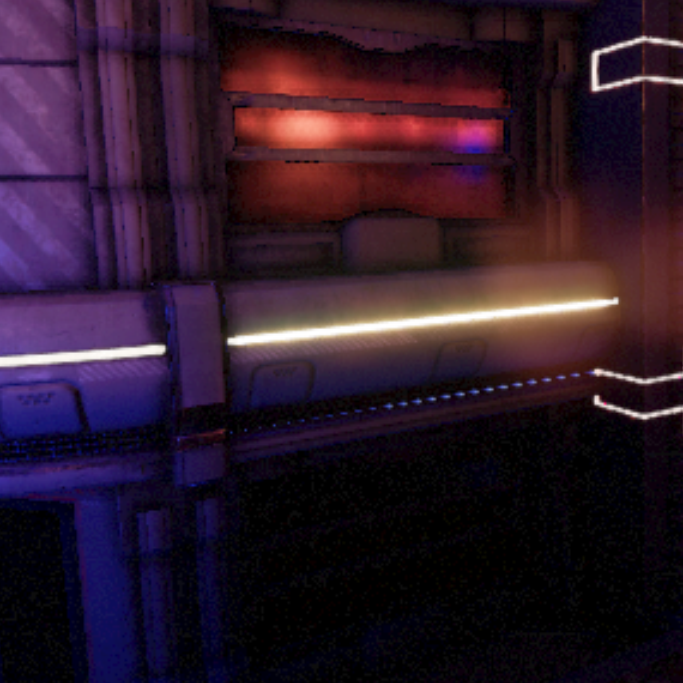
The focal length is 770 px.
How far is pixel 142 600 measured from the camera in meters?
7.95

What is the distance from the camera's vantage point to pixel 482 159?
29.6ft

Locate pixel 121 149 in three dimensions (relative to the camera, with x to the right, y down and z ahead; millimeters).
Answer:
(-1880, -1747, 7288)

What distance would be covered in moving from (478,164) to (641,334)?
281 cm

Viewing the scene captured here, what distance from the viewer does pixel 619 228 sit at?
8.49m

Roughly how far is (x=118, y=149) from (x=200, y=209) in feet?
2.78

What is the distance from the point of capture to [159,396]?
6.93 metres

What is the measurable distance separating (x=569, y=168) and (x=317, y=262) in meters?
3.39

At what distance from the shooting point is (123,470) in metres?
7.23

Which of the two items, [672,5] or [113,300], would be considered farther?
[672,5]

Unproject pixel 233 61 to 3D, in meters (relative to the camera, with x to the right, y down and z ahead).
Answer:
(-1.01, -2.86, 7.97)

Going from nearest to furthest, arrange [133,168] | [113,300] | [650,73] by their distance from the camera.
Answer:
[113,300]
[133,168]
[650,73]

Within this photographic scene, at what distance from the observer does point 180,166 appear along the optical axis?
749cm

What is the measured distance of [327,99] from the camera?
326 inches

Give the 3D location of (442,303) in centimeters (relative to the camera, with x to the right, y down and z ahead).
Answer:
(108, -42, 781)

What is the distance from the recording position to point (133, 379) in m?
6.79

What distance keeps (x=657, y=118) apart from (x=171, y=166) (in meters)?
5.15

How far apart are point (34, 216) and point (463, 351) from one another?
164 inches

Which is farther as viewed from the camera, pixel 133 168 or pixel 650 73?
pixel 650 73

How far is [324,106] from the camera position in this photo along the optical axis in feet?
27.2

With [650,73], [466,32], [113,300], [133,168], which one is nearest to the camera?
[113,300]

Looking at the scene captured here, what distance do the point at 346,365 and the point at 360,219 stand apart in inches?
68.9

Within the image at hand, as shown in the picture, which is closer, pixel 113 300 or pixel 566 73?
pixel 113 300
